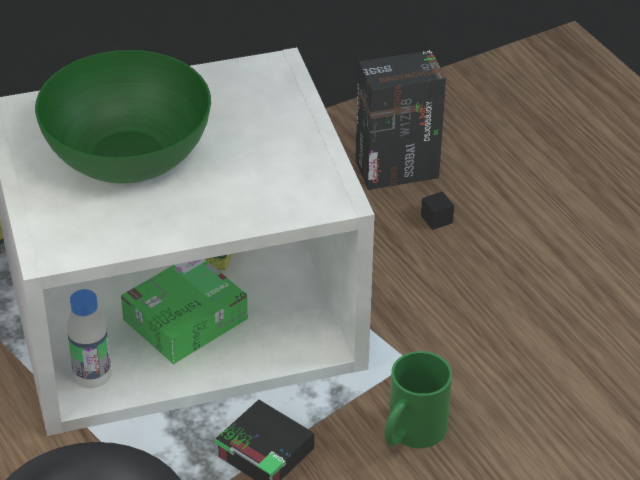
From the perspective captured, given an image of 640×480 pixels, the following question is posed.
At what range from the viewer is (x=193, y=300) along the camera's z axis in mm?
2049

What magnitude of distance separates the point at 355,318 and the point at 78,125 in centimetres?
38.4

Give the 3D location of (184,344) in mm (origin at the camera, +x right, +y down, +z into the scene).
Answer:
(-158, 122, 2025)

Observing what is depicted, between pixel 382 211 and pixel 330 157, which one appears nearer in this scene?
pixel 330 157

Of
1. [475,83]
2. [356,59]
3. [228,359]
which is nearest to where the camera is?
[228,359]

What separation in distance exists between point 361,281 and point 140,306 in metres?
0.275

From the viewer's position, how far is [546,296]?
214.7 cm

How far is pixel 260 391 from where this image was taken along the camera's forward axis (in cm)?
202.5

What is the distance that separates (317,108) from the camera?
2.021m

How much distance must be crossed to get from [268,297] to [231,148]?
0.231 meters

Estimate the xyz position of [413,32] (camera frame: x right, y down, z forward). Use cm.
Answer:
(21.2, -47.1, 394.5)

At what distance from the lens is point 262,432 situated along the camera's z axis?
76.47 inches

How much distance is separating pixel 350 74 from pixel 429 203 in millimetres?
1635

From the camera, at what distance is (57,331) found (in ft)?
6.791

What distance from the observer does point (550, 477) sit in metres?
1.935

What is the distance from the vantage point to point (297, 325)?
208.0 cm
